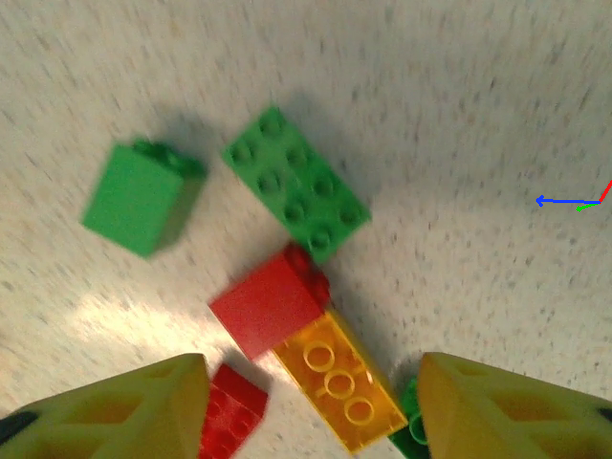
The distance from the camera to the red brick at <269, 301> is 15 cm.
